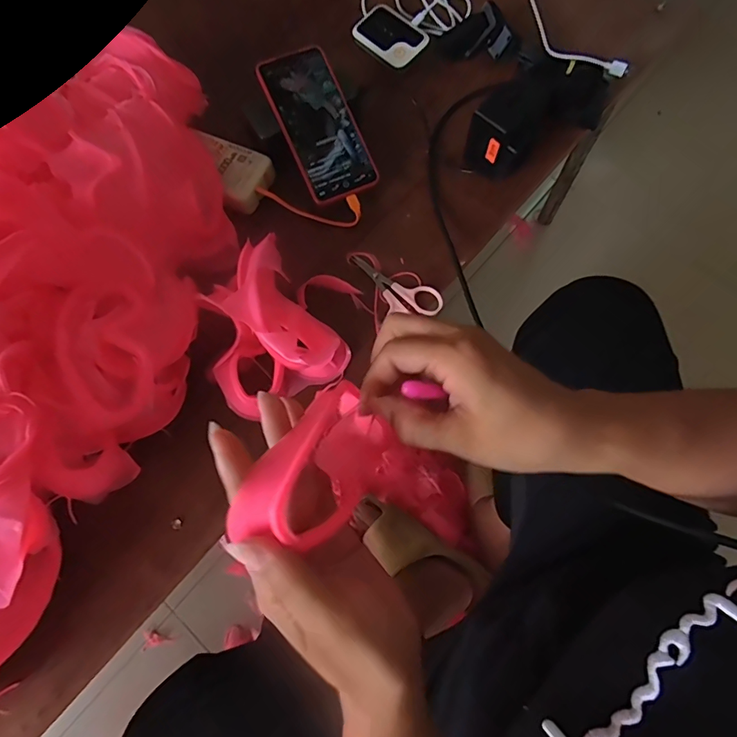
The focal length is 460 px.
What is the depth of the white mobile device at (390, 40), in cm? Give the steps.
Opposite edges: (362, 16), (417, 56)
True size across the line of sight ~ 8.4 cm
Apparent size = sqrt((417 - 362)**2 + (56 - 16)**2) = 68 px
Depth = focal length * true size / apparent size = 460 * 8.4 / 68 = 56.8 cm
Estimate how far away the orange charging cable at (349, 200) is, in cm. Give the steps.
Opposite edges: (258, 194), (360, 202)
True size across the line of sight ~ 11.1 cm
Apparent size = sqrt((360 - 258)**2 + (202 - 194)**2) = 102 px
Depth = focal length * true size / apparent size = 460 * 11.1 / 102 = 50.1 cm
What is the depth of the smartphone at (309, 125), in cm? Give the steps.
Opposite edges: (286, 54), (350, 195)
True size across the line of sight ~ 16.6 cm
Apparent size = sqrt((350 - 286)**2 + (195 - 54)**2) = 155 px
Depth = focal length * true size / apparent size = 460 * 16.6 / 155 = 49.3 cm
